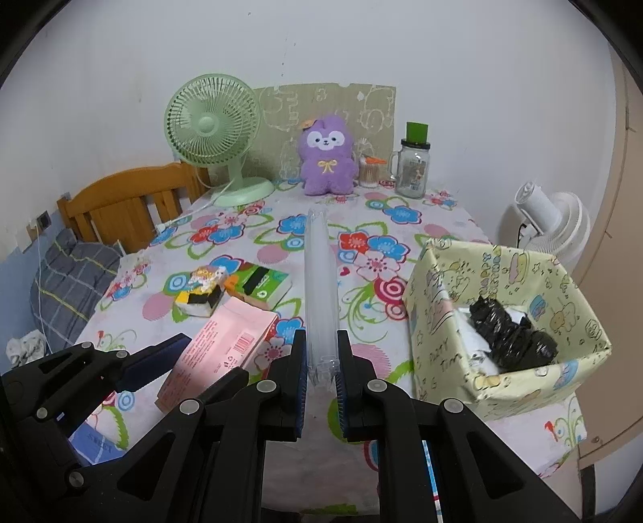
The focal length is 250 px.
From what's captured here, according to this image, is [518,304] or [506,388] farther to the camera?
[518,304]

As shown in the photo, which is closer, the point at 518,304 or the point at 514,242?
the point at 518,304

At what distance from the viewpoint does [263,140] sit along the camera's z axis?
0.63m

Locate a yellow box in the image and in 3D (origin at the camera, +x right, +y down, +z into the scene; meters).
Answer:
(442, 354), at (0.086, 0.055, 0.152)

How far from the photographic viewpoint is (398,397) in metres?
0.07

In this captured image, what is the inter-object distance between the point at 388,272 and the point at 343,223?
0.533ft

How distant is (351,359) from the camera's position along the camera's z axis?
0.308 ft

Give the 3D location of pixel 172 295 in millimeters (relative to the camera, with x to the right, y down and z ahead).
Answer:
(-223, 29, 328)

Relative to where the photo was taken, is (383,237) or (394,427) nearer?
(394,427)

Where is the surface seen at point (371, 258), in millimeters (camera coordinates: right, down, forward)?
(81, -26, 375)

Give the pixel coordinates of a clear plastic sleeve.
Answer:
(319, 281)

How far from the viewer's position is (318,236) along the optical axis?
14.0 cm

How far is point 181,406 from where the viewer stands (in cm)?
6.5

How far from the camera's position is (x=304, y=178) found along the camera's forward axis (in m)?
0.58

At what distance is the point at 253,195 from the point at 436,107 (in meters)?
0.57

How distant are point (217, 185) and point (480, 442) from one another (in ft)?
2.77

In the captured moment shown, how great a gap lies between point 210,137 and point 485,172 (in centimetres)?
78.6

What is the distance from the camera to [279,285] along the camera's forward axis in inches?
11.86

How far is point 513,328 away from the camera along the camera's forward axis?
18.5cm
